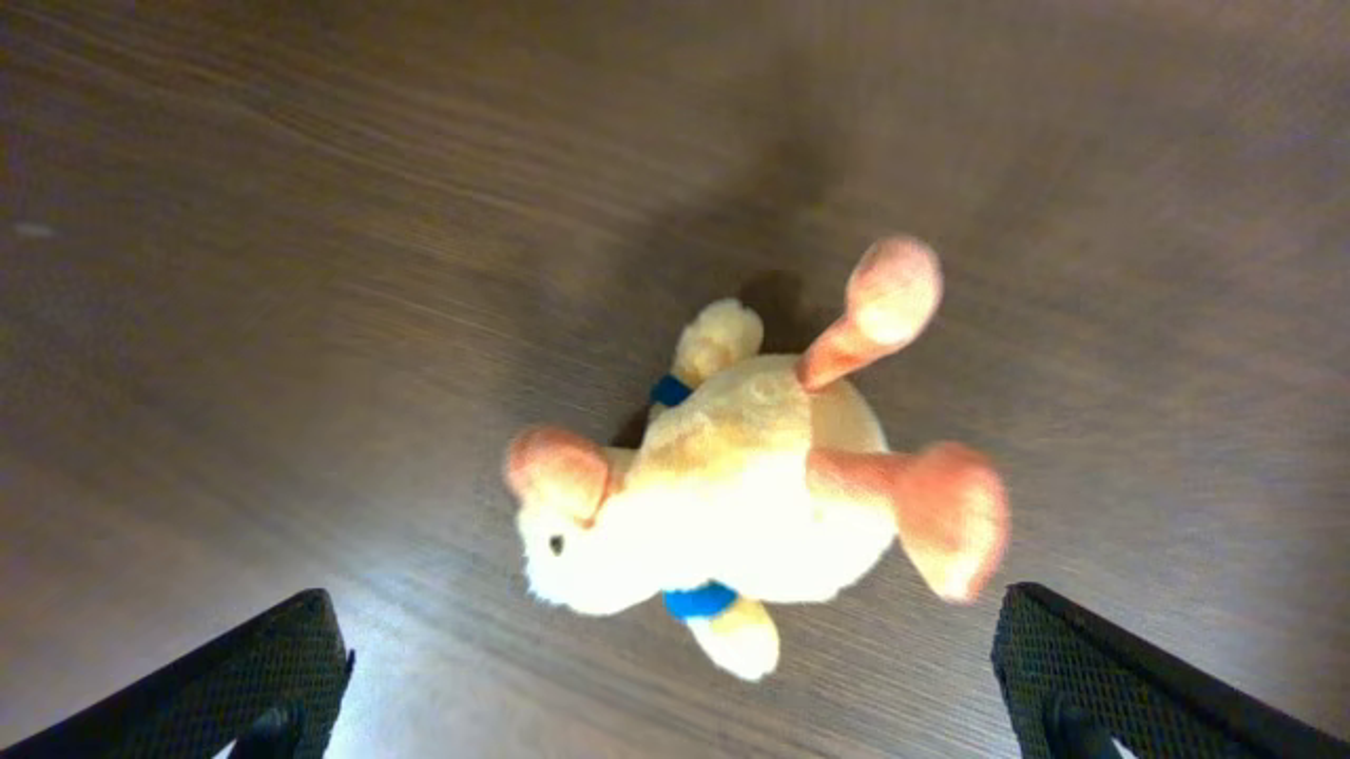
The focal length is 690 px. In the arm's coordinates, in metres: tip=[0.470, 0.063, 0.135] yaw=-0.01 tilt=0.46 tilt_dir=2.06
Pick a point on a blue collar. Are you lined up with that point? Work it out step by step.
Blue collar: at (690, 604)
Where the gripper would land: (746, 496)
Error right in the image ≈ -0.019 m
Error up in the image ≈ -0.038 m
Image right, in the arm's axes = (cos(yaw), sin(yaw)) = (cos(-0.01), sin(-0.01)) = (1.000, -0.010)
Image up, in the arm's axes = (-sin(yaw), cos(yaw)) = (0.010, 1.000)
Move = error right × image right + error up × image up = -0.019 × (1.000, -0.010) + (-0.038) × (0.010, 1.000) = (-0.019, -0.038) m
New position = tip + move = (0.470, 0.063) + (-0.019, -0.038) = (0.451, 0.025) m
Length of the move = √((-0.019)² + (-0.038)²) = 0.042 m
Lined up (within 0.02 m)? 0.042 ≥ 0.02, so no
